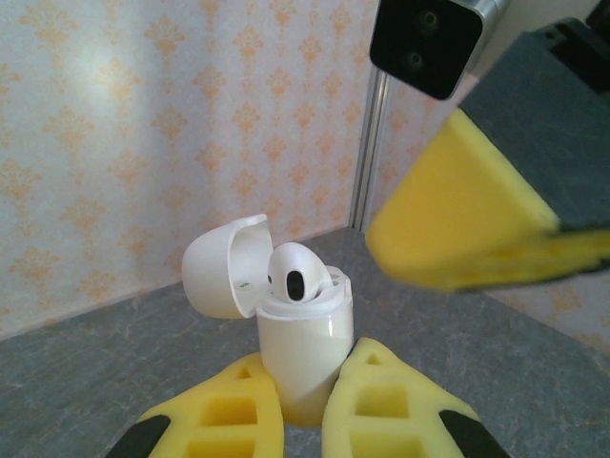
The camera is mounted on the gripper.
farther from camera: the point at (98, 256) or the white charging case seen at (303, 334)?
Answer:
The point at (98, 256).
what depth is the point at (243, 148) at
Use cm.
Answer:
70.0 cm, roughly.
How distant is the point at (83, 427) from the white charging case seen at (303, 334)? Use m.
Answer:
roughly 0.471 m
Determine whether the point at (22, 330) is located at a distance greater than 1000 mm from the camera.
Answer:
No.
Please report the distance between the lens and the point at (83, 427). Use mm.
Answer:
It's 419 mm away.
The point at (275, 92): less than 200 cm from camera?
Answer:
Yes.
